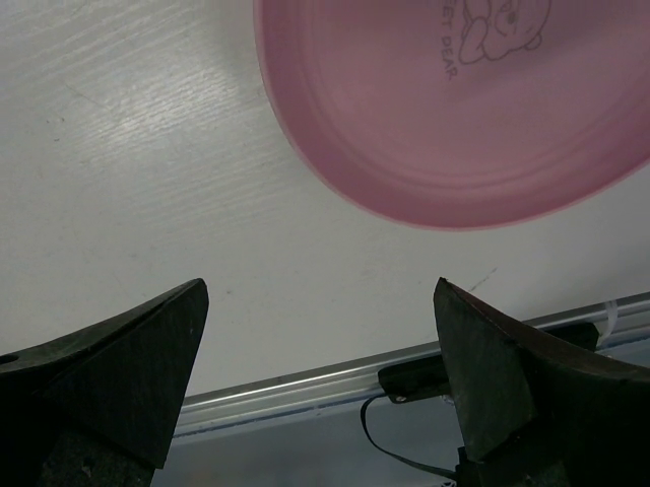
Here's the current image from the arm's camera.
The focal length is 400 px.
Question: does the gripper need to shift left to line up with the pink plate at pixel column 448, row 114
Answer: nope

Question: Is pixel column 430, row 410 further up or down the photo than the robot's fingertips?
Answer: down

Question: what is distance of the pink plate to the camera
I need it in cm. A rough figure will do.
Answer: 19

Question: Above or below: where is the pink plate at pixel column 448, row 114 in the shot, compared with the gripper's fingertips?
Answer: above

